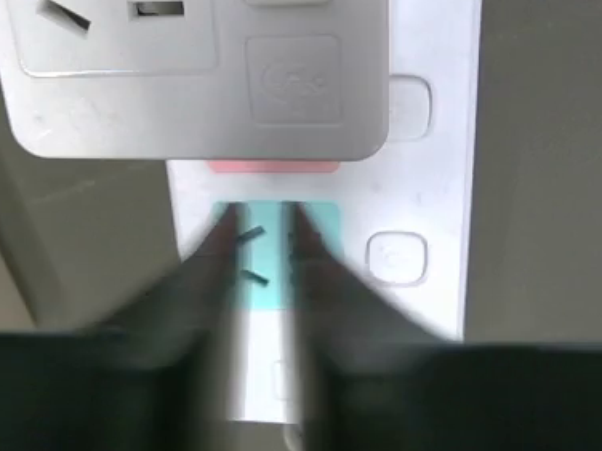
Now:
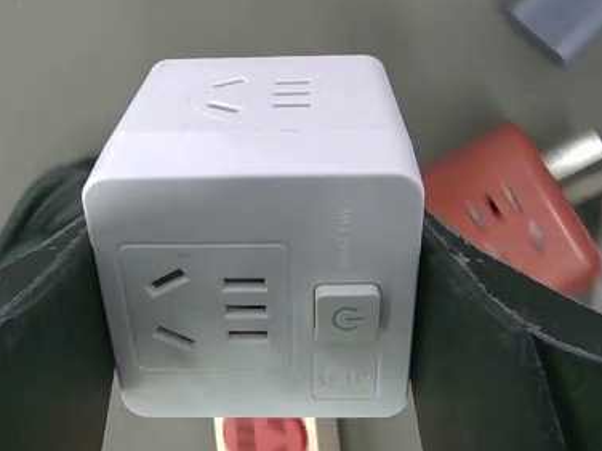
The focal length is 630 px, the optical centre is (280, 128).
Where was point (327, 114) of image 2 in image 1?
out of view
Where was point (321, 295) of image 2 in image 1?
moved
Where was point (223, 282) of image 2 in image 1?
moved
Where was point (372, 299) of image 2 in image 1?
moved
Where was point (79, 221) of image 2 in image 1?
on the gripper
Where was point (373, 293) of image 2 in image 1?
moved
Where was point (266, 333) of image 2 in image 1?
moved
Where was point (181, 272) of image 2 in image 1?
moved
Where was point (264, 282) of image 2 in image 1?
moved
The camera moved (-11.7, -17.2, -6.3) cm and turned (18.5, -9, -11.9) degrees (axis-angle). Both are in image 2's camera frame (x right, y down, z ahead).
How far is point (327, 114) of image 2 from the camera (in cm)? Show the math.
Match in image 1: out of view, so can't triangulate
Estimated depth ≈ 12.1 cm
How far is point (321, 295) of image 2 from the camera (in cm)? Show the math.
Match in image 1: it moved, so can't triangulate
Estimated depth ≈ 11.1 cm
